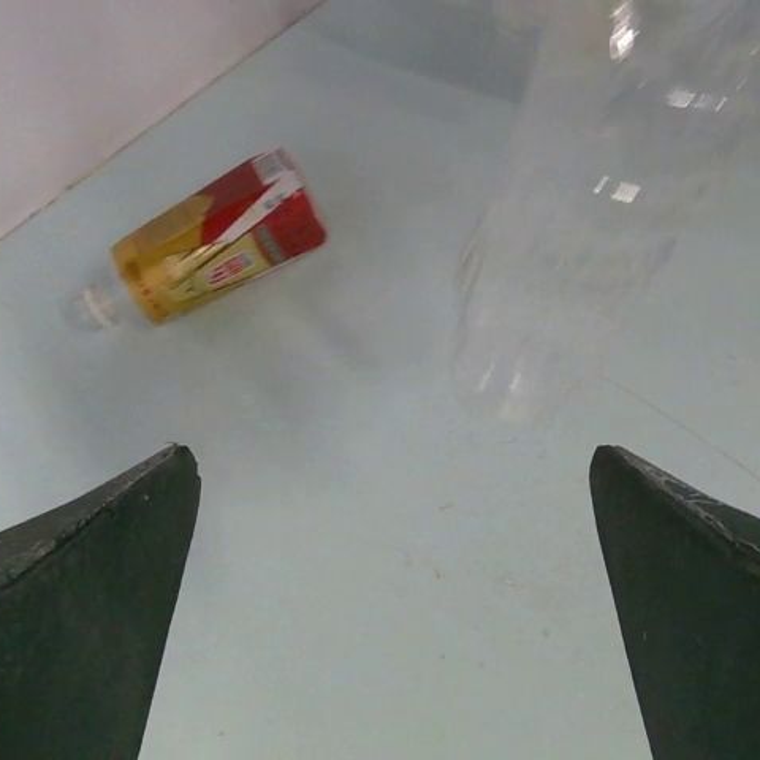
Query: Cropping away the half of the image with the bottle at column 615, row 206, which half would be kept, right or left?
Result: Left.
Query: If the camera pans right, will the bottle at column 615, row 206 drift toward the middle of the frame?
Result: Yes.
